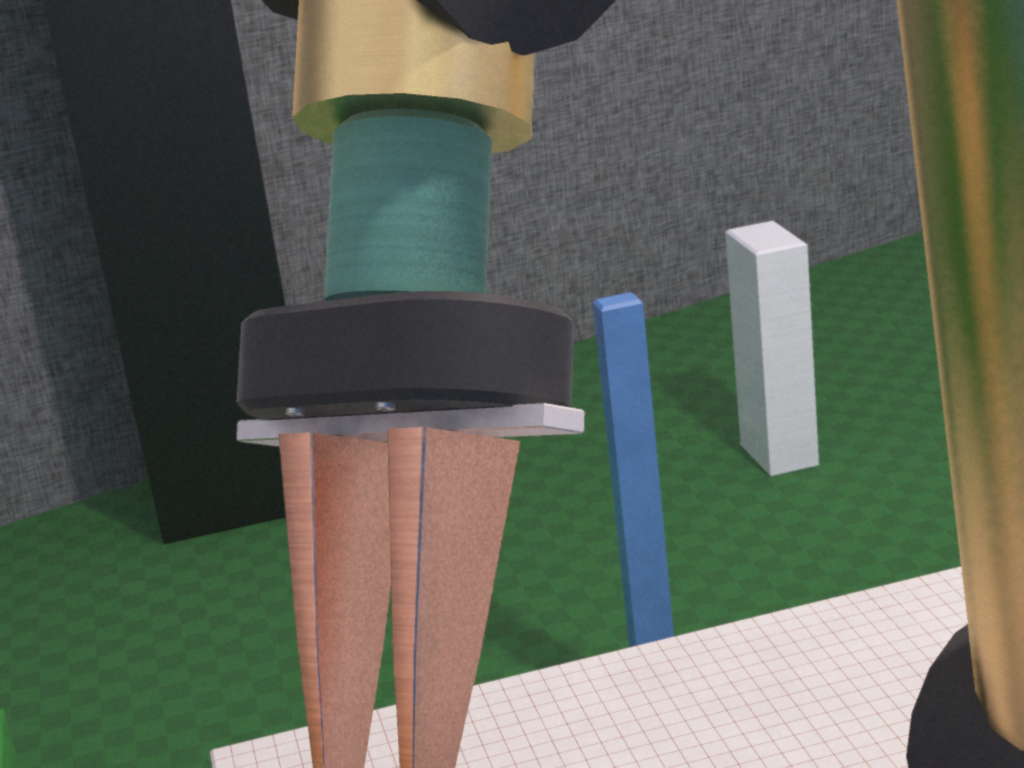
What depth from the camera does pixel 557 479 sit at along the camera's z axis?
112.29 inches

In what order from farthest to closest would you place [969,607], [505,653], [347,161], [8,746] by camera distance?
[505,653] → [8,746] → [969,607] → [347,161]

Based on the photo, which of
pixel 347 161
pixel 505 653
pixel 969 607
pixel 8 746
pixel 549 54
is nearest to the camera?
pixel 347 161

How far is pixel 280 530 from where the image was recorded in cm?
280.0

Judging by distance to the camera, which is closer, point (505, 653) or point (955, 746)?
point (955, 746)

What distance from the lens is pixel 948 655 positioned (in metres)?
0.695

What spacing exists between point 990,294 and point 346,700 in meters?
0.251

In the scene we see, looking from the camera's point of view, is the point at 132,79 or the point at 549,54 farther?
the point at 549,54

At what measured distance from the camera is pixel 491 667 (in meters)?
2.353

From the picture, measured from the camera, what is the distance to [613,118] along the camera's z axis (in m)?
3.284

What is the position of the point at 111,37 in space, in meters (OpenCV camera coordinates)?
(-0.575, -0.498, 2.497)

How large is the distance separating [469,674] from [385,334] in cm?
9.2

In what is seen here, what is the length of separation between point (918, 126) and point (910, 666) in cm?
46.7

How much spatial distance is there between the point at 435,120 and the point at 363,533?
11.3 cm

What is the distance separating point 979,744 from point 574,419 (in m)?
0.317

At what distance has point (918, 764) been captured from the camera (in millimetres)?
695

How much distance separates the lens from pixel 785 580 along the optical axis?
2.472 metres

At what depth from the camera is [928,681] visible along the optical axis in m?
0.693

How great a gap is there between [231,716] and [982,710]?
1.763 m

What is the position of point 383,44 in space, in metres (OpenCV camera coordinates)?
(-0.033, -0.087, 0.448)

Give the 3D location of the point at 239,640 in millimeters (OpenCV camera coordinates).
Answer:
(-391, 368, 2497)

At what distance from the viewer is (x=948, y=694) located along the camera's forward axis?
68.5cm
